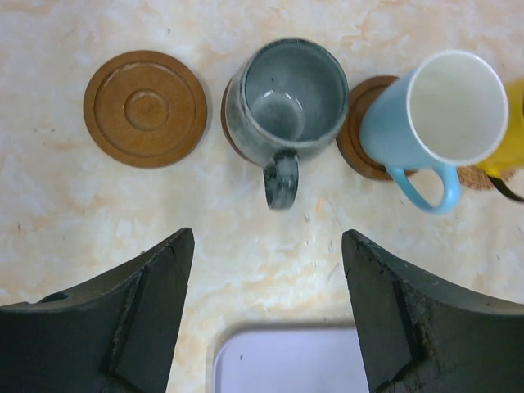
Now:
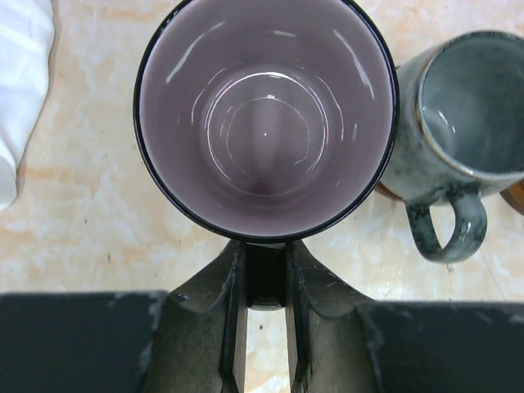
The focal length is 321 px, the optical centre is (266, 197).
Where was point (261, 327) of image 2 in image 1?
hidden
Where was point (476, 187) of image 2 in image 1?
[293, 152]
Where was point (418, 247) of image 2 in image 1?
[267, 201]
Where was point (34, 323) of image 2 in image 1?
on the gripper
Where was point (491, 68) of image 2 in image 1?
[308, 64]
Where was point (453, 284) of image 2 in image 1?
[309, 230]
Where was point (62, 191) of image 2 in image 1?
out of view
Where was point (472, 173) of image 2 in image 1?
[280, 142]
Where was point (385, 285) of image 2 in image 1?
[256, 234]
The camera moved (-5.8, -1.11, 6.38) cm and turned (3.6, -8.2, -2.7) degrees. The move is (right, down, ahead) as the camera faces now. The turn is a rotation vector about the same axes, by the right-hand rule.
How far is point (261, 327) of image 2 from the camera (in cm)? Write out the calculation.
Same point in image 1: hidden, so can't triangulate
Depth by eye ≈ 24.1 cm
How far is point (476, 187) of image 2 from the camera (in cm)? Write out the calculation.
Same point in image 1: (293, 152)
Lens distortion: small
With the camera's turn undone = (293, 152) rotated by (-3.6, 8.2, 2.7) degrees = (341, 174)
Parallax in x = 341 − 476 = -135 px
Pixels from centre = 341 − 266 = 75 px
Depth = (focal length × move right − pixels from centre × move ahead) / parallax = (321 × (-5.8) − 75 × 6.38) / (-135) = (-1861.8 − 478.5) / (-135) = -2340.3 / (-135) = 17.3 cm
